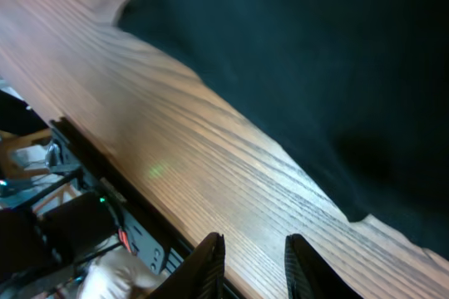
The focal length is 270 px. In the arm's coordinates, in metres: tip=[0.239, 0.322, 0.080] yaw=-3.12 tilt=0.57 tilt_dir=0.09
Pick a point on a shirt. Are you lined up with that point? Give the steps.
Shirt: pixel (365, 83)
Spot straight below the gripper: (335, 149)
Offset right in the image ~ 0.010 m
Offset up in the image ~ 0.041 m
Image right, in the arm's axes = (cos(yaw), sin(yaw)) = (cos(-3.12), sin(-3.12)) = (-1.000, -0.022)
Image up, in the arm's axes = (-sin(yaw), cos(yaw)) = (0.022, -1.000)
Move = offset right * image right + offset up * image up = 0.010 * (-1.000, -0.022) + 0.041 * (0.022, -1.000) = (-0.009, -0.041) m
Goal = tip + move = (0.239, 0.322) + (-0.009, -0.041) = (0.230, 0.281) m
Length of the move = sqrt((-0.009)**2 + (-0.041)**2) = 0.042 m
Lined up (within 0.02 m)? 0.042 >= 0.02, so no
